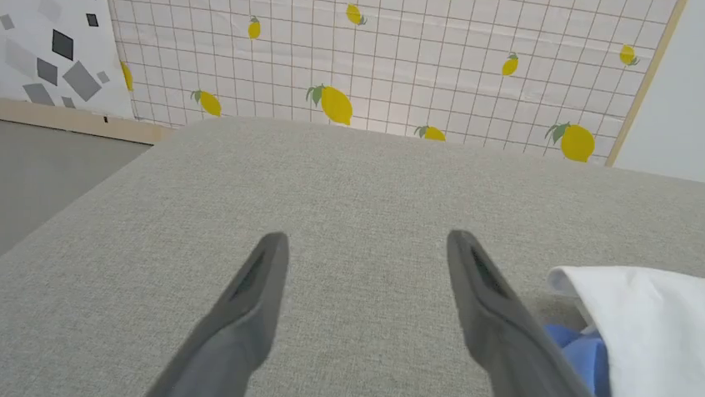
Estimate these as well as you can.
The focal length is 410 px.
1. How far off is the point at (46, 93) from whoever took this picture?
Approx. 1185 mm
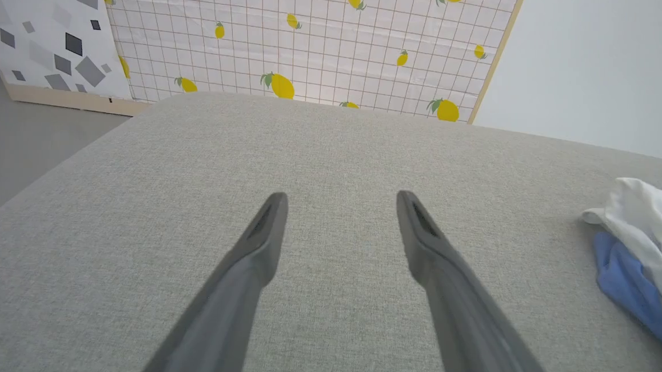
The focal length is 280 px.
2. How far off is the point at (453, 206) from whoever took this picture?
Approx. 291 mm
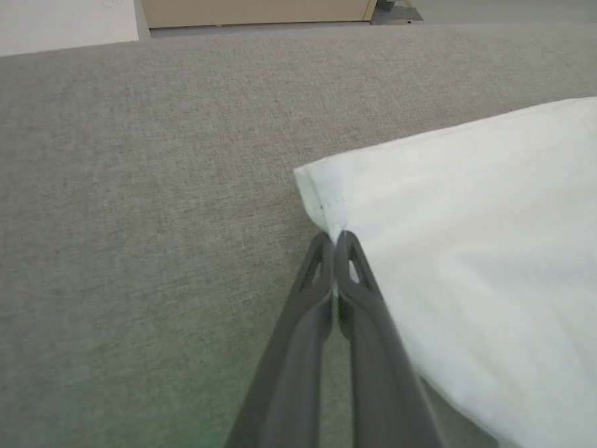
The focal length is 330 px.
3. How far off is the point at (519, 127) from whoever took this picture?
Approx. 172 mm
